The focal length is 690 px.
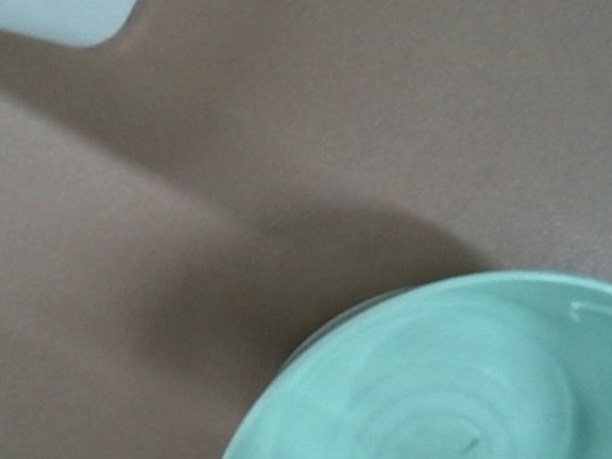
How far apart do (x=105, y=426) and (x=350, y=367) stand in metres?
0.06

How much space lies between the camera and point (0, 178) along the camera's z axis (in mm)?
160

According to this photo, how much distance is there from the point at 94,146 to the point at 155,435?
74 mm

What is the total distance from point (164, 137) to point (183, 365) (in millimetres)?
57

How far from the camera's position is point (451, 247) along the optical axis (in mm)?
175

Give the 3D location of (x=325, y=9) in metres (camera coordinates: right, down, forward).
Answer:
(0.004, -0.050, 0.165)

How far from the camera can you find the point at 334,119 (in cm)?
16.8

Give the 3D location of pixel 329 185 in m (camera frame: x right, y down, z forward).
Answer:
(0.005, -0.010, 0.169)

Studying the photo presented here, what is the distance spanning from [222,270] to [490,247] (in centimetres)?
6.7

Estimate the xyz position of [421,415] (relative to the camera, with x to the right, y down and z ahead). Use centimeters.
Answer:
(2.9, 4.8, 17.4)

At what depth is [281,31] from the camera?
16.4cm

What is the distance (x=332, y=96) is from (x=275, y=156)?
0.02m

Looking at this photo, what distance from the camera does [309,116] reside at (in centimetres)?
16.7

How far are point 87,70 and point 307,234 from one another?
64mm

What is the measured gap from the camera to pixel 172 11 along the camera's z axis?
0.528ft

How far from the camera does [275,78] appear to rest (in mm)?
165

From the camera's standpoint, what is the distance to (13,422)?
0.547ft

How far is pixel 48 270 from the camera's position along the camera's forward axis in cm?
16.4
